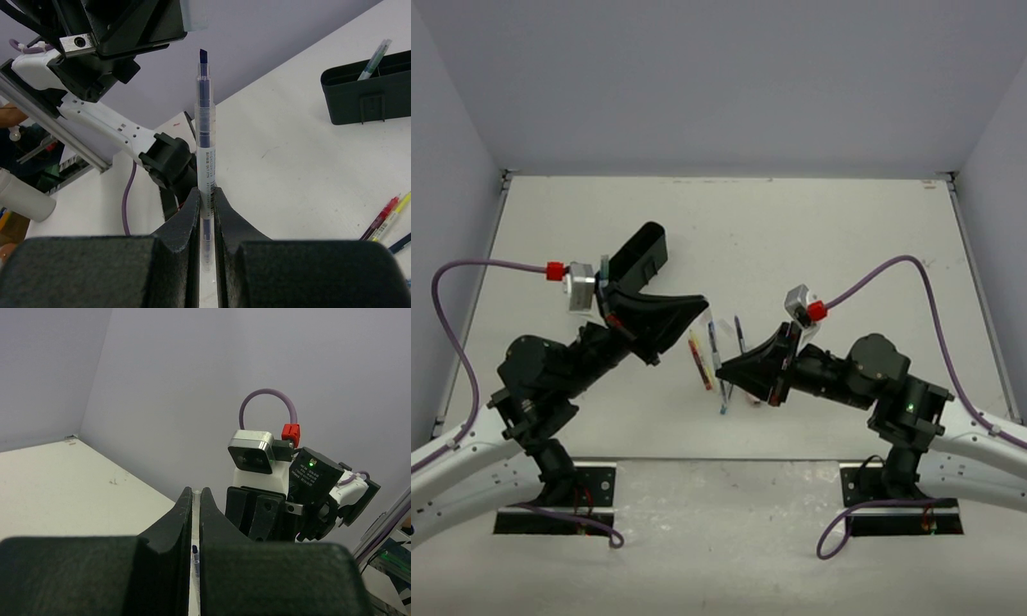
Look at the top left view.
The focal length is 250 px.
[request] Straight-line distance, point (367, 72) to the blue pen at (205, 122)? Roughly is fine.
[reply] approx. 16 inches
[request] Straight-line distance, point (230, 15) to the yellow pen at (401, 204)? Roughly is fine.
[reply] approx. 22 inches
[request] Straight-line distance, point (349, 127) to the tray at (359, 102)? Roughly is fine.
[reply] approx. 2 inches
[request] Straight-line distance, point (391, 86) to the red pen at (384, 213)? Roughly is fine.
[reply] approx. 8 inches
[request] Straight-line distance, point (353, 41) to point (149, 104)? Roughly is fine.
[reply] approx. 22 inches
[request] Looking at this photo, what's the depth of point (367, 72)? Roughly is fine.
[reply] approx. 16 inches
